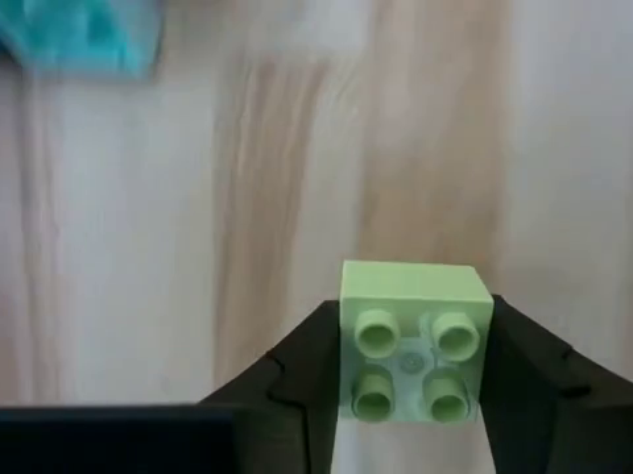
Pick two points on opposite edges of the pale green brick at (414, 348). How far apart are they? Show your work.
Physical size ≈ 3.5 cm
Endpoints: (414, 422), (416, 264)
Size in pixels = sqrt((416 - 414)^2 + (422 - 264)^2) = 158 px
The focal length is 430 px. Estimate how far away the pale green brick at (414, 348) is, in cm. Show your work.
Distance from the camera = focal length * physical size / size in pixels = 430 * 3.5 / 158 = 9.5 cm
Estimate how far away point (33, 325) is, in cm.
13.1
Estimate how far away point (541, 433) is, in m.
0.07
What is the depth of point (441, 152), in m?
0.13
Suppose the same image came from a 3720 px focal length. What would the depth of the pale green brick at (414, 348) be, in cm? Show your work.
Distance from the camera = focal length * physical size / size in pixels = 3720 * 3.5 / 158 = 82.4 cm
